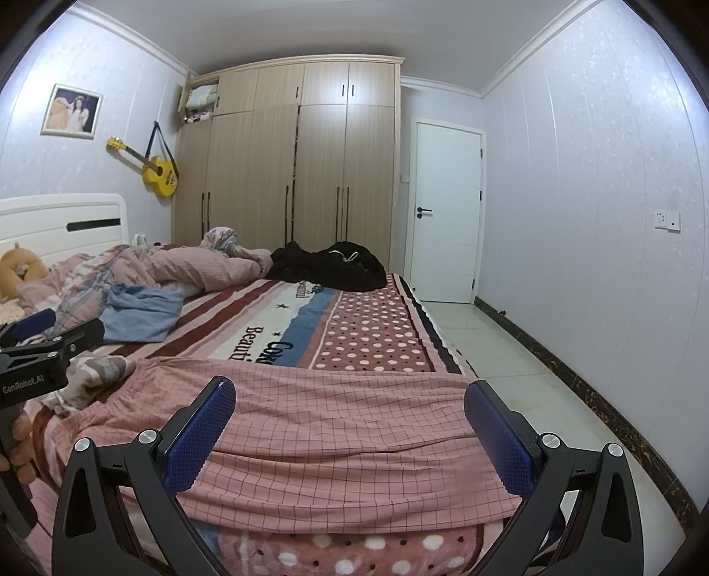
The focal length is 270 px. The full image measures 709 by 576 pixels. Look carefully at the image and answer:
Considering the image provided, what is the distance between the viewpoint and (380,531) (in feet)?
0.667

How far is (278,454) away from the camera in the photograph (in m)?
0.287

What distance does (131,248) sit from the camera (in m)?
0.859

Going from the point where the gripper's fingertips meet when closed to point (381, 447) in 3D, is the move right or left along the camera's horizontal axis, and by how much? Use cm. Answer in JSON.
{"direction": "right", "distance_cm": 4.0}

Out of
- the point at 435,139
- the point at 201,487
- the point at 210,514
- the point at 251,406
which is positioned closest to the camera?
the point at 210,514

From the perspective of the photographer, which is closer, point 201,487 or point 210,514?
point 210,514

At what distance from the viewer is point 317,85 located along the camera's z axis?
1864 millimetres

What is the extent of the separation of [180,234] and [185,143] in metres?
0.947

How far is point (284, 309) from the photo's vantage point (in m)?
0.903

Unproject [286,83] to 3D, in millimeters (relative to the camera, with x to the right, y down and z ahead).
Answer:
(-560, -1995, 1857)

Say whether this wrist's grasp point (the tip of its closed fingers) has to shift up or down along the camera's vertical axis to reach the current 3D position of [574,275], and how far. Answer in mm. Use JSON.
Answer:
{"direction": "up", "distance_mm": 203}

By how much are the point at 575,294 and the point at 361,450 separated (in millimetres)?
1754

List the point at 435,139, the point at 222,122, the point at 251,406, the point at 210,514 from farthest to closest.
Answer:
the point at 435,139 > the point at 222,122 > the point at 251,406 > the point at 210,514

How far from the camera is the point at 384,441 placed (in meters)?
0.319

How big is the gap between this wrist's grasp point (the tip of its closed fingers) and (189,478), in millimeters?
87

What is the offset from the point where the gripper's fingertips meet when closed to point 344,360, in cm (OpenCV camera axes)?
(-0.8, 9.0, 45.2)

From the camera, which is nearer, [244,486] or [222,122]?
[244,486]

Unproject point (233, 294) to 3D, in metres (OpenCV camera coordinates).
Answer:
(-0.484, -0.030, 1.081)

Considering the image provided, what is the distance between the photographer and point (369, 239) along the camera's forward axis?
226.0 centimetres

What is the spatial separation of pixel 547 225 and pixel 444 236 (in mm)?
1286

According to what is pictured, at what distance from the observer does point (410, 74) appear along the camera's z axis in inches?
85.28

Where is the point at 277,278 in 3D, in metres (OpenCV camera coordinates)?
(-0.362, -0.117, 1.359)

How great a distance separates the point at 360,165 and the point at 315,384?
2.072 metres

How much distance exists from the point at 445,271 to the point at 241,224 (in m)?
2.157

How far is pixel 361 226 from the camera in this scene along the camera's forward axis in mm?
2229

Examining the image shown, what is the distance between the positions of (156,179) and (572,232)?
10.810 feet

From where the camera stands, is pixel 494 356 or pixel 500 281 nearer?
pixel 494 356
